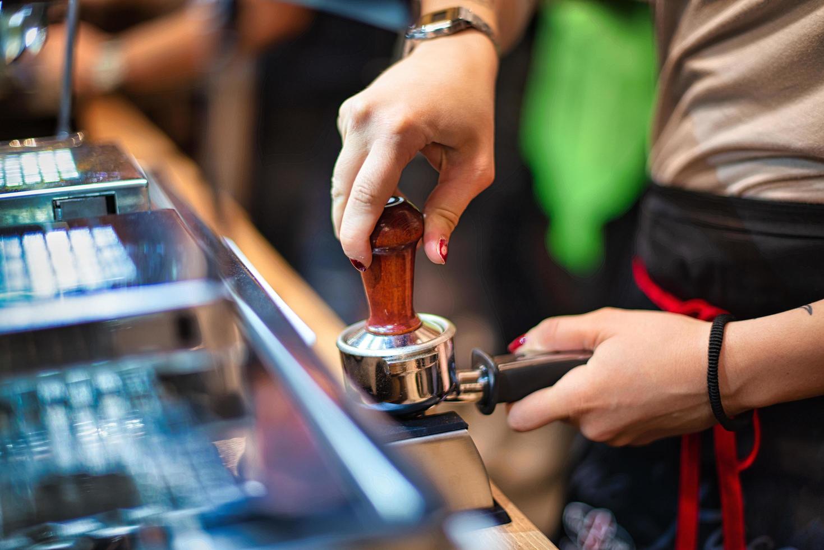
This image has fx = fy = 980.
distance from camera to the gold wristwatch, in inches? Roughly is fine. 23
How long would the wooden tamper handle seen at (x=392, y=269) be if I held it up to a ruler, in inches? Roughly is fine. 3
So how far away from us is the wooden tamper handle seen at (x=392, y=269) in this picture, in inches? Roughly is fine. 20
